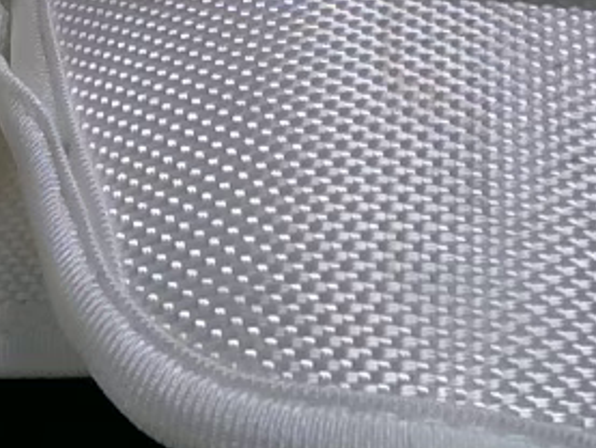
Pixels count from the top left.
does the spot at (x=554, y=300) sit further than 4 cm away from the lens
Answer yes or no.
Yes.
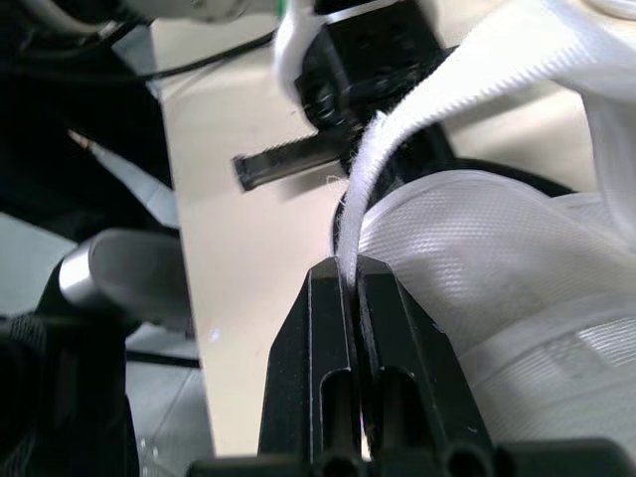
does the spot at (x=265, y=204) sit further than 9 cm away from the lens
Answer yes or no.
Yes.
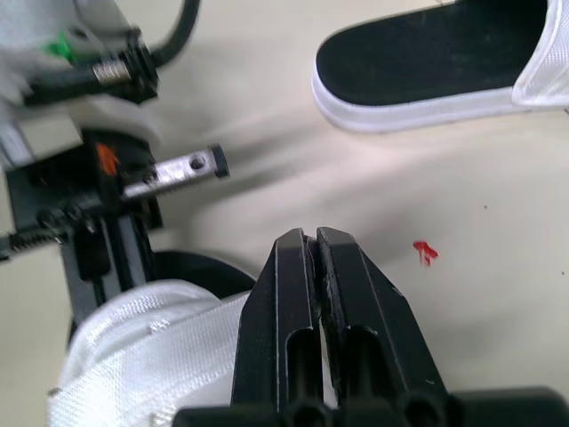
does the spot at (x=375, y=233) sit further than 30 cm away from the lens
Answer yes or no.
No.
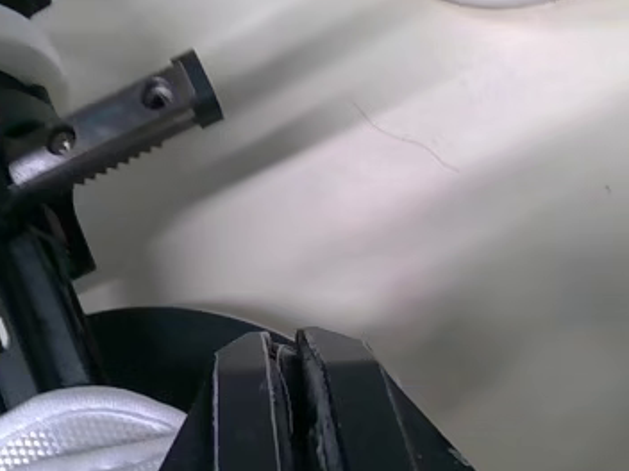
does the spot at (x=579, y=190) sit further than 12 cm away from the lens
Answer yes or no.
Yes.
